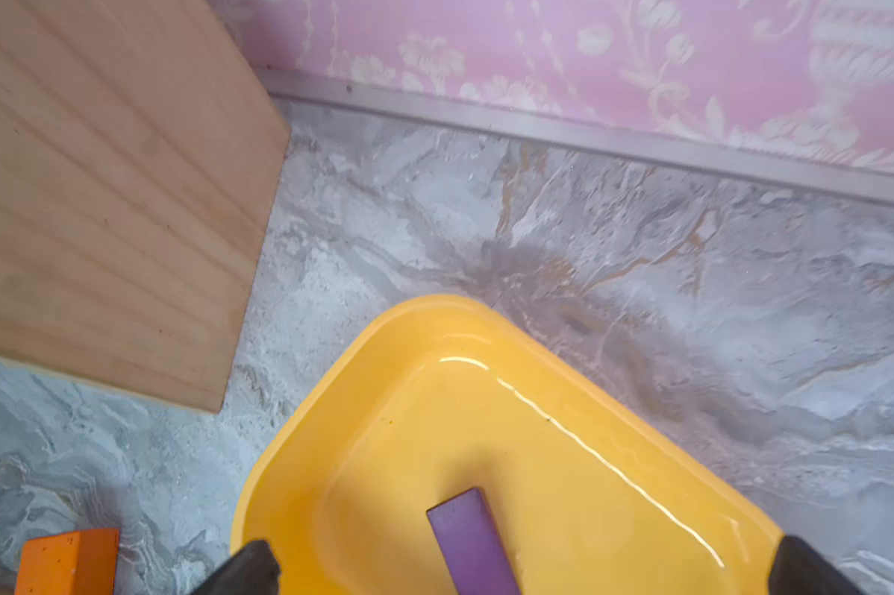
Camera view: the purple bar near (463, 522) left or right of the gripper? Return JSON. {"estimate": "left"}
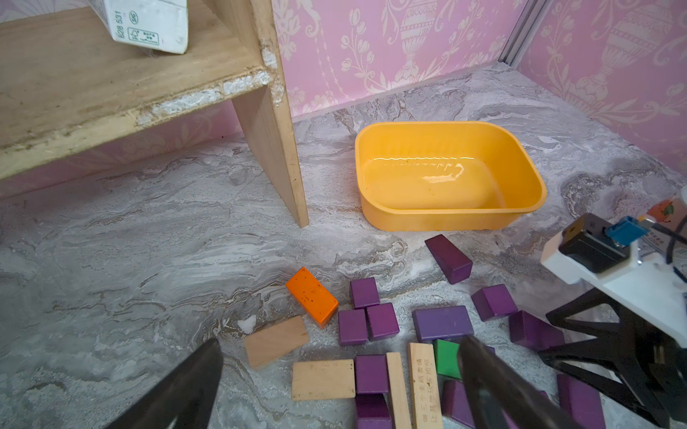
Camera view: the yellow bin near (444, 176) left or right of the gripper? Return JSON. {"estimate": "right"}
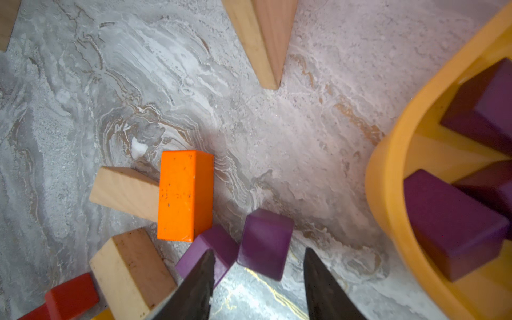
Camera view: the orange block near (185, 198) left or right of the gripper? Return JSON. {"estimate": "left"}
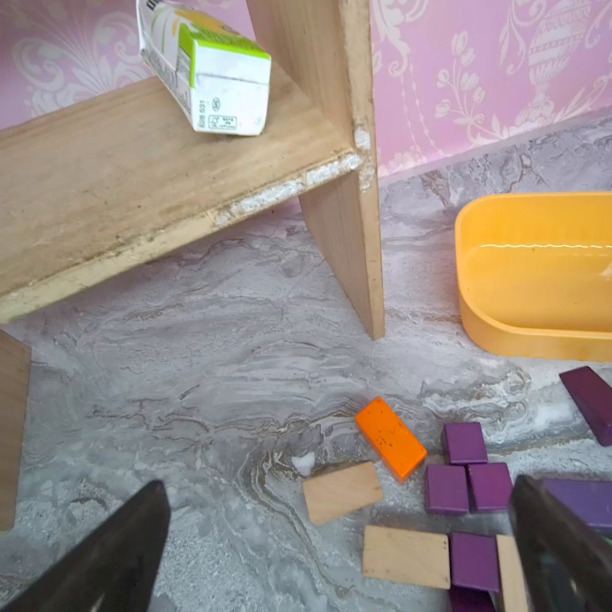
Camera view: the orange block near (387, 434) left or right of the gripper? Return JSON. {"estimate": "right"}
